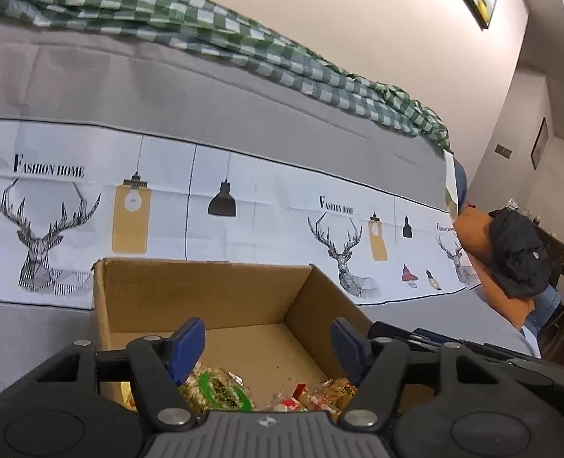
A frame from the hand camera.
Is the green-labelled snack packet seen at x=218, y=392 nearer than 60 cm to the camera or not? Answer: yep
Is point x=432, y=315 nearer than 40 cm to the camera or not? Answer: nope
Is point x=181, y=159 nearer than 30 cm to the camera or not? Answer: nope
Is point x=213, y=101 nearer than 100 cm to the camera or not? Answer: yep
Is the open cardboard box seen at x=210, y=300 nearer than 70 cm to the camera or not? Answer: yep
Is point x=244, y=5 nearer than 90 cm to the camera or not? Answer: yep
